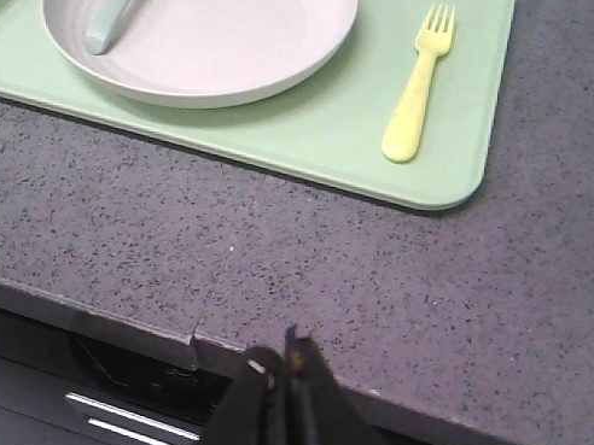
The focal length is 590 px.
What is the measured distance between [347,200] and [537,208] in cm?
11.5

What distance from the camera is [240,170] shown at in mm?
375

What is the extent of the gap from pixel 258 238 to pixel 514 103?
0.691ft

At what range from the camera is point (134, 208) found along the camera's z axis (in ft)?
1.158

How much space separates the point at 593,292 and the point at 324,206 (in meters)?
0.155

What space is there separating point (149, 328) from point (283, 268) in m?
0.080

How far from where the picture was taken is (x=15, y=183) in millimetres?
359

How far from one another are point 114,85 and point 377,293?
20.5 cm

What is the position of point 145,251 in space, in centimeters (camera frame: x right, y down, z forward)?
(-8.6, 1.7, 33.5)

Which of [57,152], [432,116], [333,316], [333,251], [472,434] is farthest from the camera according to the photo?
[432,116]

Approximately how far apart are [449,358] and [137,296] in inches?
6.57

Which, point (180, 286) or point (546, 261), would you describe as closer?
point (180, 286)

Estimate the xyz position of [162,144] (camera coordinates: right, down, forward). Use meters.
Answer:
(-0.088, -0.051, 0.385)

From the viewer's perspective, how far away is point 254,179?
14.61 inches

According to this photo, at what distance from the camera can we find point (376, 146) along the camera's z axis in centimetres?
39.0

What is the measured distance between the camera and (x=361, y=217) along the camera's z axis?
358 mm

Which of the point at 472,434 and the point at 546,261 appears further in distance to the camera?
the point at 546,261

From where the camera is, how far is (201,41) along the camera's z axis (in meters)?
0.437

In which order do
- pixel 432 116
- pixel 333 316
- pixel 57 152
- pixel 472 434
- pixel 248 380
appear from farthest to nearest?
pixel 432 116 → pixel 57 152 → pixel 333 316 → pixel 472 434 → pixel 248 380

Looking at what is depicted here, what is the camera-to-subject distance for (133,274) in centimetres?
32.6

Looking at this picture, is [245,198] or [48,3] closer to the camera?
[245,198]

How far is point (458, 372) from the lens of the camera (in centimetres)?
30.3

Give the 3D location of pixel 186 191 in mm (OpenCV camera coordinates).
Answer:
(-68, -19, 363)
